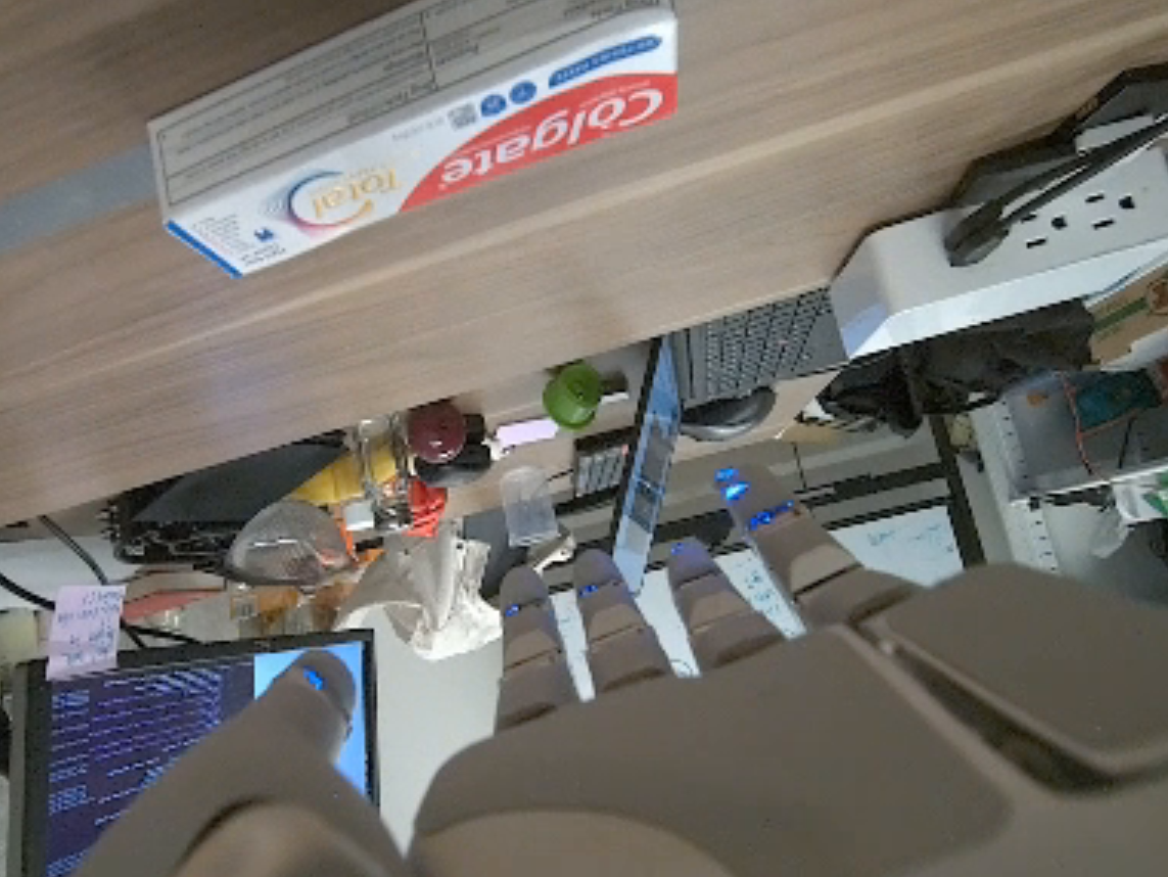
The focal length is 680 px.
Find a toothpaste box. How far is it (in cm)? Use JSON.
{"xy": [519, 65], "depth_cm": 16.6}
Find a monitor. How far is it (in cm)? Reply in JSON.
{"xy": [114, 722], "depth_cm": 66.7}
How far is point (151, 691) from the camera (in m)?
0.711
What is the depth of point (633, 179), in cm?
27.0
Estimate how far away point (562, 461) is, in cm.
96.7
